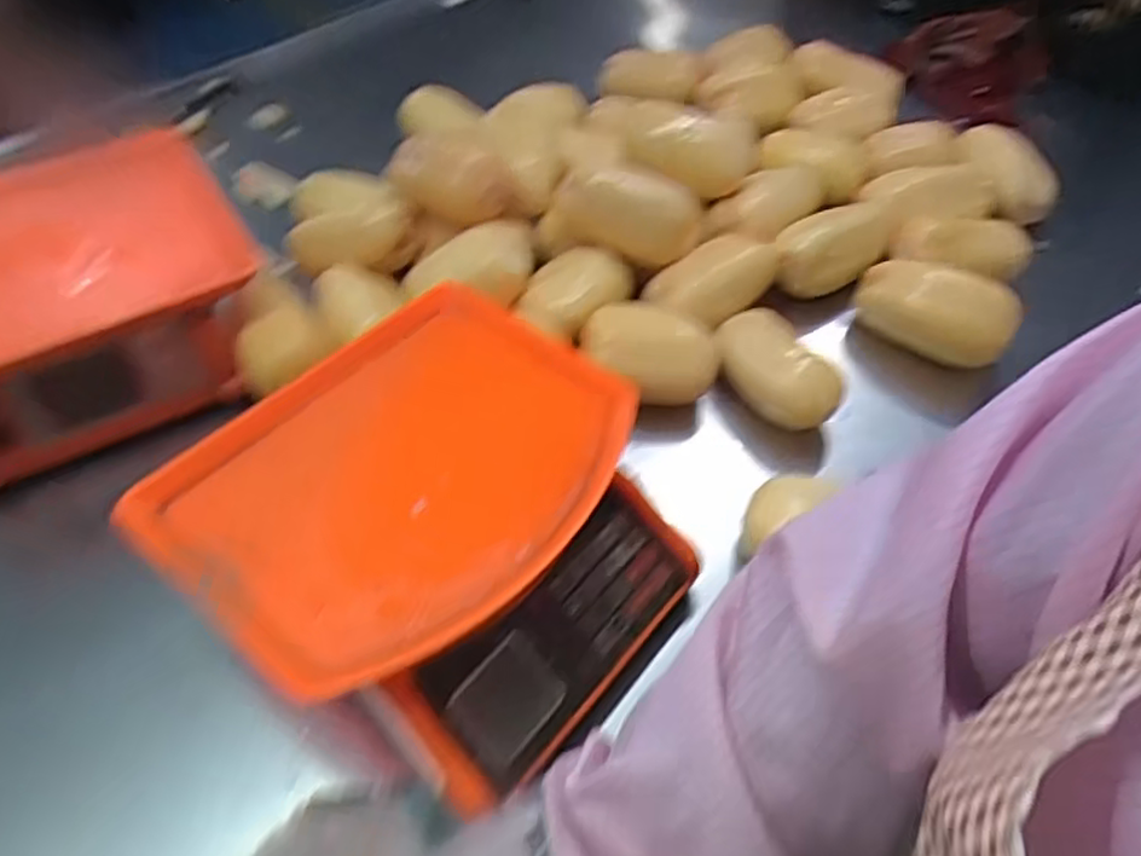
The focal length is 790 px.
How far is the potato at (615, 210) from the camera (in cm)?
75.1
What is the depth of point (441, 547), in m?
0.47
